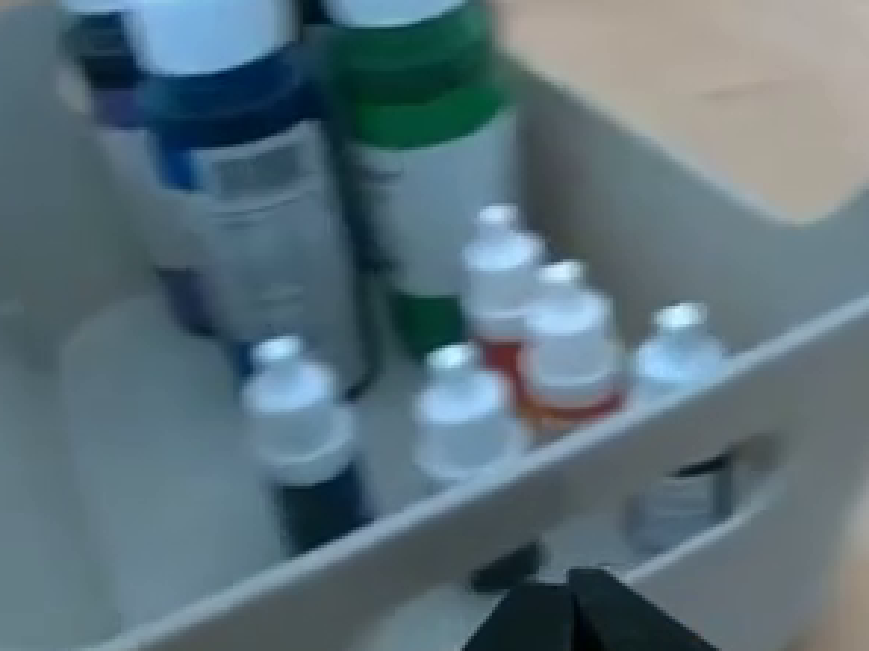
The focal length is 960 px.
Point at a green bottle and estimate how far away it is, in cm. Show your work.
Position in the image: (425, 116)
Opposite edges: (344, 141), (512, 106)
Apparent size = sqrt((512 - 344)^2 + (141 - 106)^2) = 172 px
Real size: about 3.5 cm
Depth = focal length * real size / apparent size = 960 * 3.5 / 172 = 19.5 cm
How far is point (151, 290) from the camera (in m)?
0.272
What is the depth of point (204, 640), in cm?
9.8
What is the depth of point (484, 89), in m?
0.190
